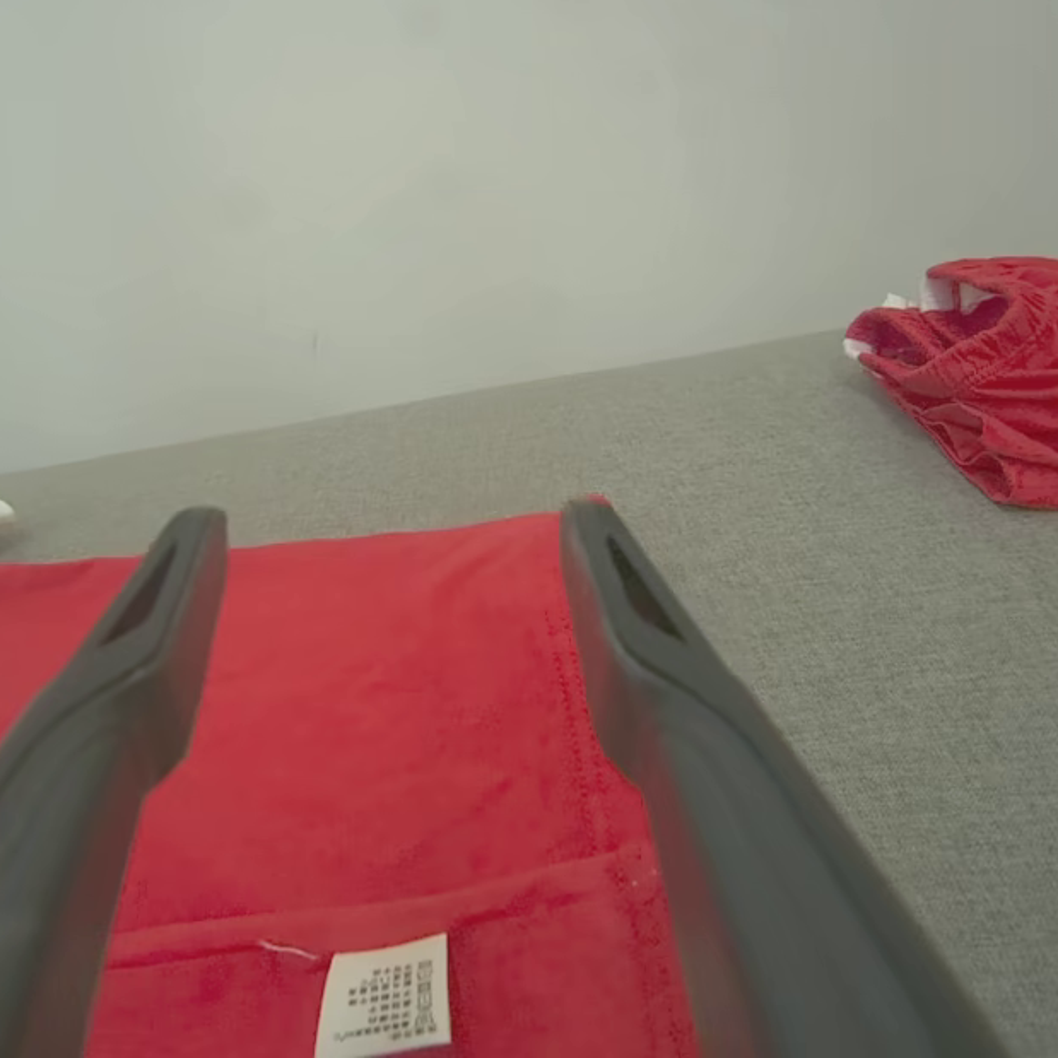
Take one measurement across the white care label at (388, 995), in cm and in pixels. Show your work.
Actual size ≈ 2.6 cm
Edge pixels: (323, 998), (446, 993)
Size in pixels = √((446 − 323)² + (998 − 993)²) = 123 px
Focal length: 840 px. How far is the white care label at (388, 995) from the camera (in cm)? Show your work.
Distance = focal length × actual size ÷ size in pixels = 840 × 2.6 ÷ 123 = 17.8 cm
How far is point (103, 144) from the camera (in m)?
0.591
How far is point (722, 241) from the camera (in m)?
0.600
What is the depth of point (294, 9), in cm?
54.6
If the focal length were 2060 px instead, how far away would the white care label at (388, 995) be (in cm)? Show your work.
Distance = focal length × actual size ÷ size in pixels = 2060 × 2.6 ÷ 123 = 43.5 cm
